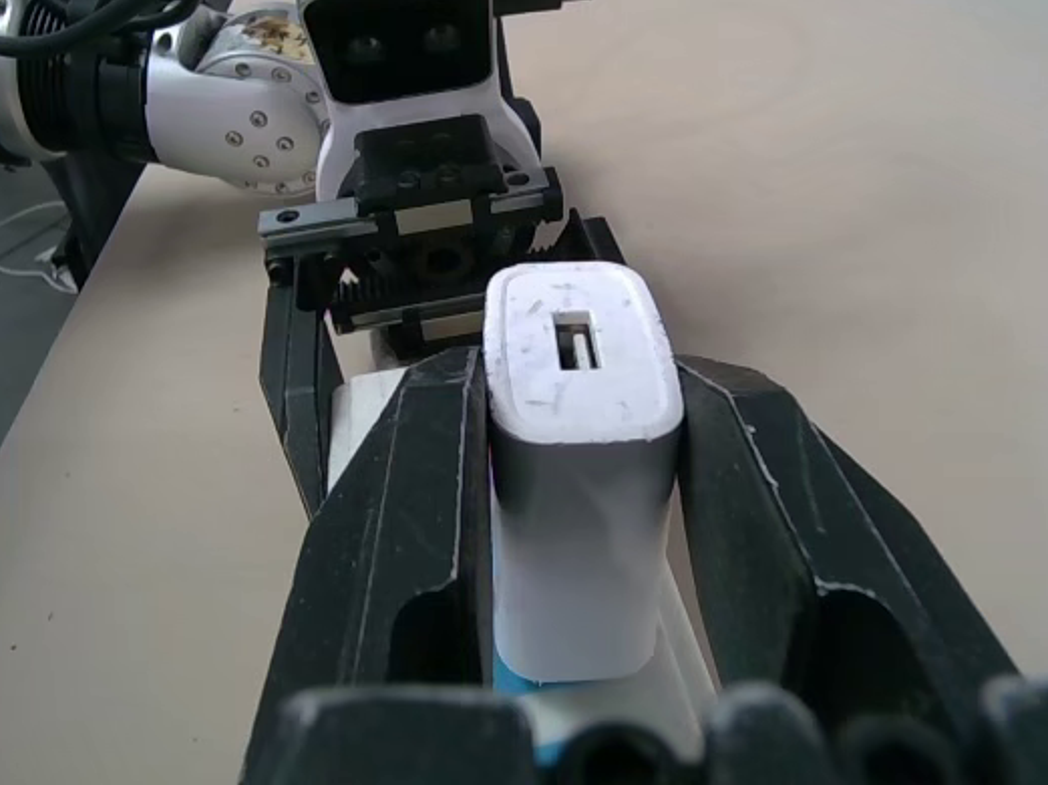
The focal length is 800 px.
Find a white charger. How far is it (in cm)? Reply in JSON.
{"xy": [576, 421], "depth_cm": 8.8}
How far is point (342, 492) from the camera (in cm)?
6.8
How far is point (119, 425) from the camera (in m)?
0.233
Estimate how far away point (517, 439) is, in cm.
8.6
